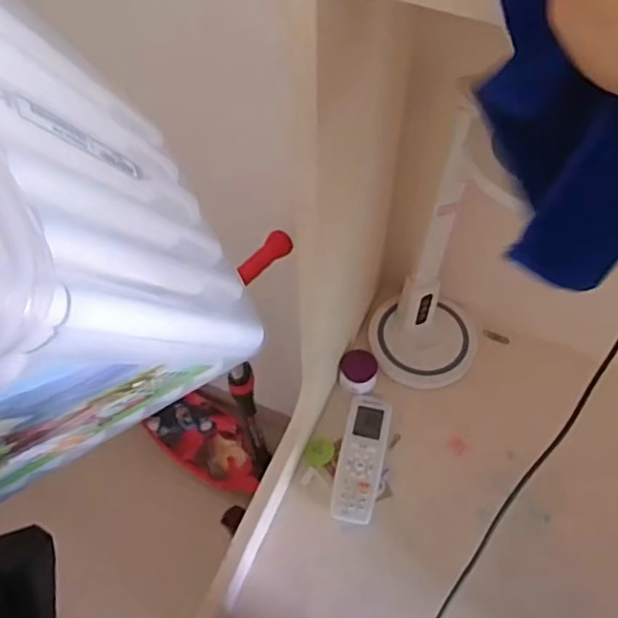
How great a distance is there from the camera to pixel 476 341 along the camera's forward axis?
2.638 feet

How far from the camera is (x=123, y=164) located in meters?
0.187

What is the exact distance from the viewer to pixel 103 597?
1.214 m

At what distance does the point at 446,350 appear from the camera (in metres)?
0.782

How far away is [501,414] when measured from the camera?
29.66 inches

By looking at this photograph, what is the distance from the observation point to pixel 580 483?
0.705 metres

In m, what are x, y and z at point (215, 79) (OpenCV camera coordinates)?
(-0.117, -0.289, 0.769)

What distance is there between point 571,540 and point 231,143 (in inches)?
26.00

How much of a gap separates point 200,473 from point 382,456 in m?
0.792

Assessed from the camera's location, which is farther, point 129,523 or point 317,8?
point 129,523

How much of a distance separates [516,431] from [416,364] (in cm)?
15.3

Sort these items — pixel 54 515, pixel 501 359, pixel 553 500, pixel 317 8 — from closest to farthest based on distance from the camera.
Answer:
pixel 317 8 → pixel 553 500 → pixel 501 359 → pixel 54 515

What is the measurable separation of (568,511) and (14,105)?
2.450 feet

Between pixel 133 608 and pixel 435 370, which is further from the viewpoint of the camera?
pixel 133 608

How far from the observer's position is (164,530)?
131.3 cm

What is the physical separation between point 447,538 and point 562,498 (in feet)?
0.569

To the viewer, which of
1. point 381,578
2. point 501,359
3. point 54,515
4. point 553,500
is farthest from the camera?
point 54,515

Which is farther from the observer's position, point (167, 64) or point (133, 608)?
point (133, 608)

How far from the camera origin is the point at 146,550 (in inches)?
50.68

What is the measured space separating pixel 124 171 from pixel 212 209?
63.1 cm

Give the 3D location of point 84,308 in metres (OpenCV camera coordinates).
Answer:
(-0.045, 0.000, 0.125)

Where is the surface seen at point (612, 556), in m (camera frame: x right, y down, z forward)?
(0.361, 0.295, 0.677)

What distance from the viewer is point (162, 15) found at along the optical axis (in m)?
0.727
